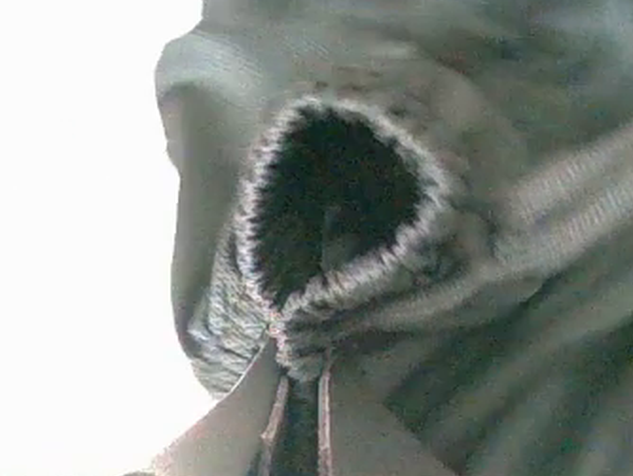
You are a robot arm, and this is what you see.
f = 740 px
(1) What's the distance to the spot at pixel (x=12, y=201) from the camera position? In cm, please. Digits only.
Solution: 52.1
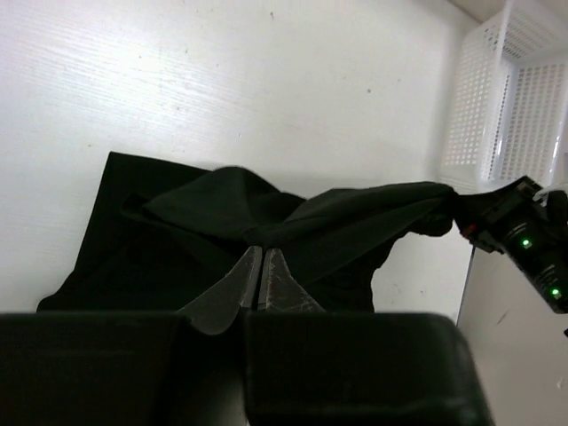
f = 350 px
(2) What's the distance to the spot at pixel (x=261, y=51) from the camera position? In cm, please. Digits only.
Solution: 48.9
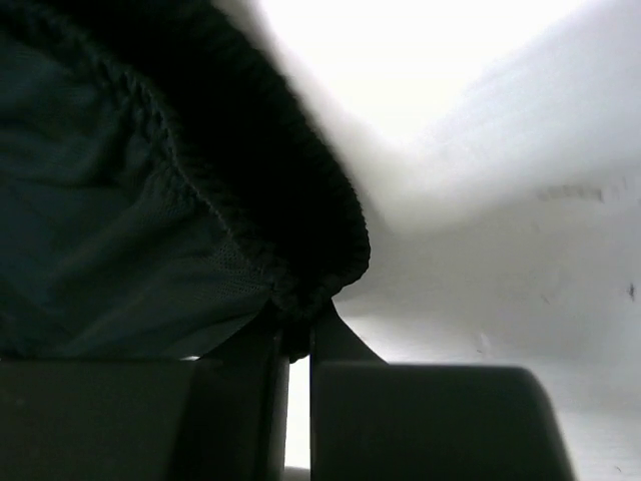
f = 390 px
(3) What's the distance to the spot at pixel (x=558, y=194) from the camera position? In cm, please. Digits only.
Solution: 10.9
